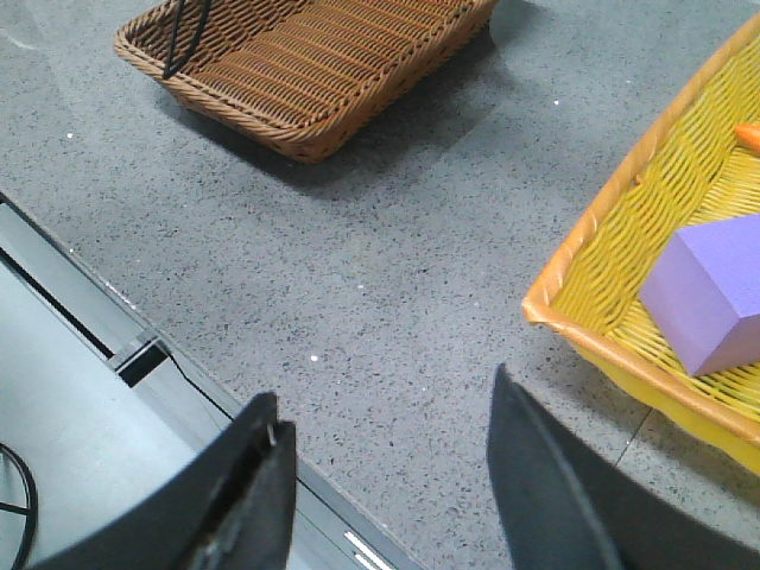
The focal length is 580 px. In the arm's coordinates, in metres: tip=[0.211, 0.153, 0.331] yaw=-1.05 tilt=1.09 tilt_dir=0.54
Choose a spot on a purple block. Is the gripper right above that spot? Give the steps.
Purple block: at (701, 291)
Going straight down, the gripper lands: below the image
Error right in the image ≈ 0.157 m
Error up in the image ≈ 0.141 m
Image right, in the arm's axes = (cos(yaw), sin(yaw)) = (cos(-1.05), sin(-1.05)) = (0.498, -0.867)
Image up, in the arm's axes = (-sin(yaw), cos(yaw)) = (0.867, 0.498)
Move = error right · image right + error up · image up = 0.157 · (0.498, -0.867) + 0.141 · (0.867, 0.498) = (0.200, -0.066) m
New position = tip + move = (0.211, 0.153) + (0.200, -0.066) = (0.411, 0.087) m
Distance to move = √(0.200² + (-0.066)²) = 0.211 m
Lined up (within 0.02 m)? 0.211 ≥ 0.02, so no
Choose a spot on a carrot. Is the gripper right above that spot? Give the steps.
Carrot: at (748, 133)
Going straight down, the gripper lands: below the image
Error right in the image ≈ 0.267 m
Error up in the image ≈ 0.315 m
Image right, in the arm's axes = (cos(yaw), sin(yaw)) = (cos(-1.05), sin(-1.05)) = (0.498, -0.867)
Image up, in the arm's axes = (-sin(yaw), cos(yaw)) = (0.867, 0.498)
Move = error right · image right + error up · image up = 0.267 · (0.498, -0.867) + 0.315 · (0.867, 0.498) = (0.406, -0.075) m
New position = tip + move = (0.211, 0.153) + (0.406, -0.075) = (0.617, 0.078) m
Distance to move = √(0.406² + (-0.075)²) = 0.413 m
Lined up (within 0.02 m)? 0.413 ≥ 0.02, so no
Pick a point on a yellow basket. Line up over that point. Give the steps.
Yellow basket: at (686, 175)
Going straight down, the gripper lands: below the image
Error right in the image ≈ 0.206 m
Error up in the image ≈ 0.270 m
Image right, in the arm's axes = (cos(yaw), sin(yaw)) = (cos(-1.05), sin(-1.05)) = (0.498, -0.867)
Image up, in the arm's axes = (-sin(yaw), cos(yaw)) = (0.867, 0.498)
Move = error right · image right + error up · image up = 0.206 · (0.498, -0.867) + 0.270 · (0.867, 0.498) = (0.337, -0.044) m
New position = tip + move = (0.211, 0.153) + (0.337, -0.044) = (0.548, 0.109) m
Distance to move = √(0.337² + (-0.044)²) = 0.340 m
Lined up before the move (within 0.02 m)? 0.340 ≥ 0.02, so no
